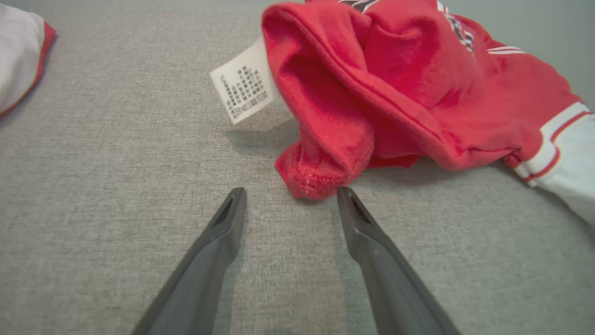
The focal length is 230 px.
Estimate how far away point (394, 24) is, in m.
0.099
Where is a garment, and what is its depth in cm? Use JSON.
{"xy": [406, 85], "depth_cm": 10.9}
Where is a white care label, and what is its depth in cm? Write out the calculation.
Pixel: (242, 78)
Edge pixels: (235, 57), (262, 107)
Apparent size = √((262 - 235)² + (107 - 57)²) = 57 px
Real size ≈ 2.5 cm
Distance = focal length · real size / apparent size = 230 · 2.5 / 57 = 10.1 cm
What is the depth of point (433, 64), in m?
0.104
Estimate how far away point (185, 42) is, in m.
0.188
